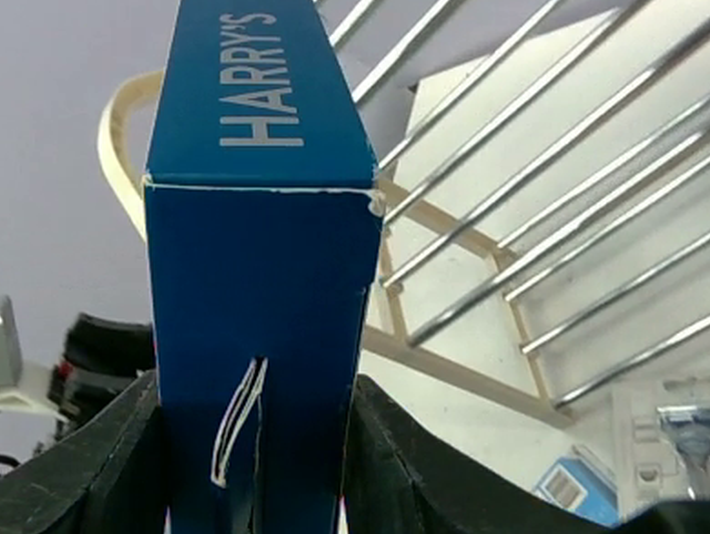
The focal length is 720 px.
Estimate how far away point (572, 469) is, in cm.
54.1
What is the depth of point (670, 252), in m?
0.557
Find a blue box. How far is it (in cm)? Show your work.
Pixel: (264, 206)
Edges: (152, 282), (370, 282)
Size in pixels = 370 - 152 = 218 px
True size ≈ 3.2 cm
Distance from the camera = focal length * true size / size in pixels = 720 * 3.2 / 218 = 10.6 cm
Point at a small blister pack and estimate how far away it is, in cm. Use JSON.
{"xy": [692, 440], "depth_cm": 47.4}
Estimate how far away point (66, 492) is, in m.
0.083
